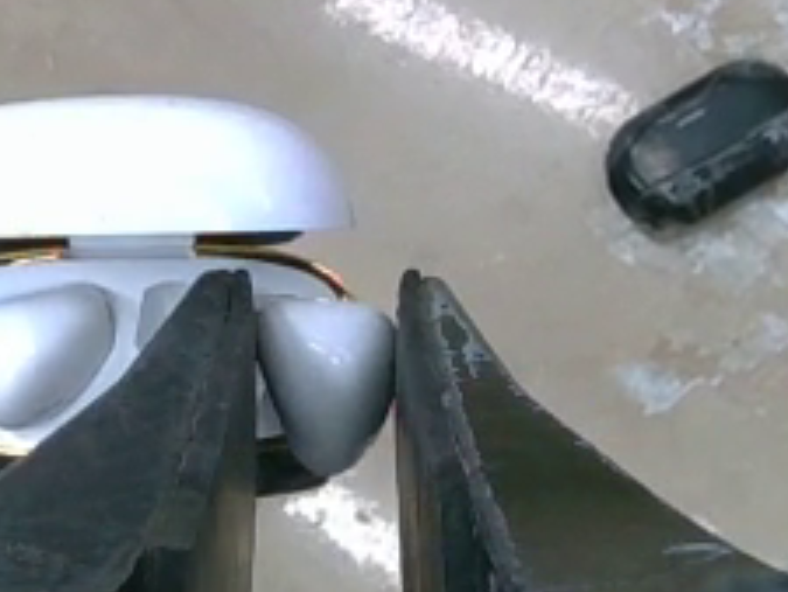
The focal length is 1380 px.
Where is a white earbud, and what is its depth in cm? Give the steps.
Pixel: (330, 373)
Endpoints: (325, 303), (325, 478)
Size in the image = 478 - 303 = 175 px
Actual size: about 1.7 cm
Depth = focal length * actual size / size in the image = 1380 * 1.7 / 175 = 13.4 cm
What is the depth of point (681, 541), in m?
0.079
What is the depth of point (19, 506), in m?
0.084
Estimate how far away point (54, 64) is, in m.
0.541
